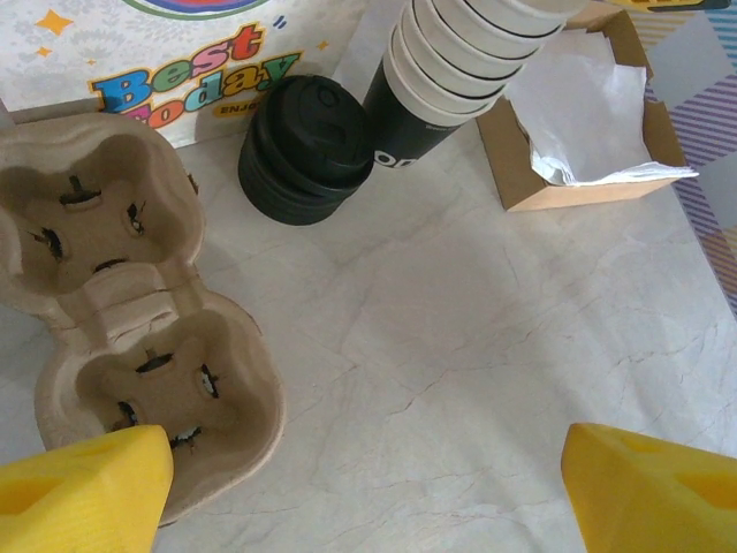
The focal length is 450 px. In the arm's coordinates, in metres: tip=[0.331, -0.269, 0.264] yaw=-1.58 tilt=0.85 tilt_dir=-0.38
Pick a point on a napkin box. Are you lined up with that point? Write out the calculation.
Napkin box: pixel (515, 173)
Going straight down, the gripper lands at: (241, 436)
Offset right in the picture ≈ 0.239 m
Offset up in the picture ≈ 0.230 m
Picture right, in the arm's axes = (cos(yaw), sin(yaw)) = (cos(-1.58), sin(-1.58)) = (-0.009, -1.000)
Picture up, in the arm's axes = (-sin(yaw), cos(yaw)) = (1.000, -0.009)
Move = offset right × picture right + offset up × picture up = 0.239 × (-0.009, -1.000) + 0.230 × (1.000, -0.009) = (0.228, -0.241) m
Goal = tip + move = (0.331, -0.269) + (0.228, -0.241) = (0.559, -0.510) m
Distance to move = √(0.228² + (-0.241)²) = 0.332 m
Lined up (within 0.02 m)? 0.332 ≥ 0.02, so no
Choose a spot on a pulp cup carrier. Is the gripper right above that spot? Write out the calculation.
Pulp cup carrier: pixel (139, 312)
Going straight down, the gripper lands at: (241, 436)
Offset right in the picture ≈ -0.059 m
Offset up in the picture ≈ 0.061 m
Picture right, in the arm's axes = (cos(yaw), sin(yaw)) = (cos(-1.58), sin(-1.58)) = (-0.009, -1.000)
Picture up, in the arm's axes = (-sin(yaw), cos(yaw)) = (1.000, -0.009)
Move = offset right × picture right + offset up × picture up = -0.059 × (-0.009, -1.000) + 0.061 × (1.000, -0.009) = (0.062, 0.058) m
Goal = tip + move = (0.331, -0.269) + (0.062, 0.058) = (0.393, -0.211) m
Distance to move = √(0.062² + 0.058²) = 0.085 m
Lined up (within 0.02 m)? 0.085 ≥ 0.02, so no
